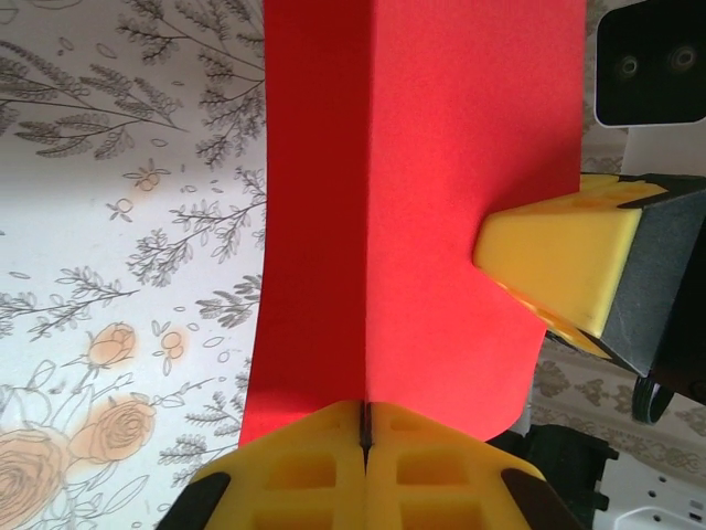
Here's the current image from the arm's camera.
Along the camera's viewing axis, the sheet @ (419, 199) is 10 centimetres out.
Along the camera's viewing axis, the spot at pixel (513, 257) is 11 centimetres out.
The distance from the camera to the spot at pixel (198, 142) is 20 centimetres.
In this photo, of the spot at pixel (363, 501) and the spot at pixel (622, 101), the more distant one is the spot at pixel (622, 101).
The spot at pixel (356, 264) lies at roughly 9 centimetres from the camera.
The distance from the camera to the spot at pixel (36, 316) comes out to 15 centimetres.
